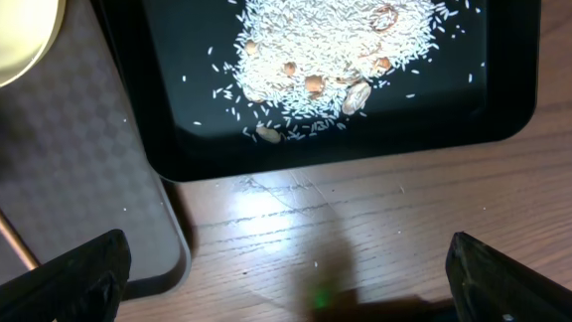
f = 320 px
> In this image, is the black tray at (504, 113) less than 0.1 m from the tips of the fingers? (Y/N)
N
